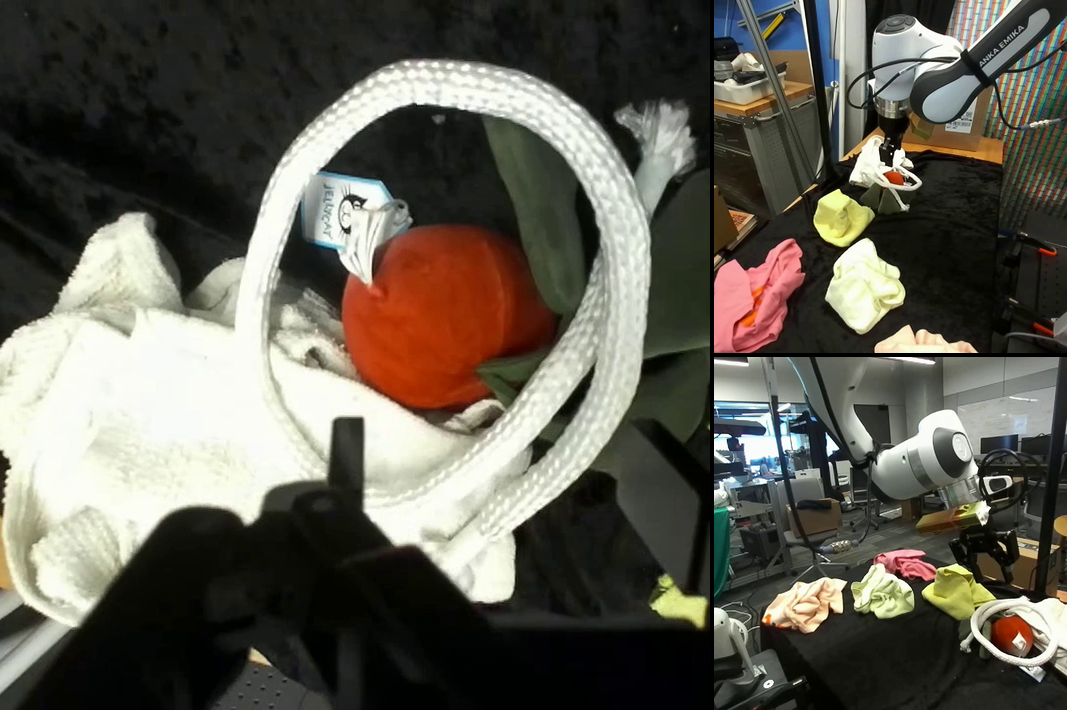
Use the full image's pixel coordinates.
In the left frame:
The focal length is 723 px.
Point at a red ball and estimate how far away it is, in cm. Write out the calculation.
Position in the image: (435, 316)
Endpoints: (355, 363), (529, 270)
Size in the image = √((529 − 355)² + (363 − 270)²) = 197 px
True size ≈ 7.2 cm
Distance = focal length × true size / size in the image = 723 × 7.2 / 197 = 26.4 cm
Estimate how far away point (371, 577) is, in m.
0.095
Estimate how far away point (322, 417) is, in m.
0.290
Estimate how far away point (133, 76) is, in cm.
32.8
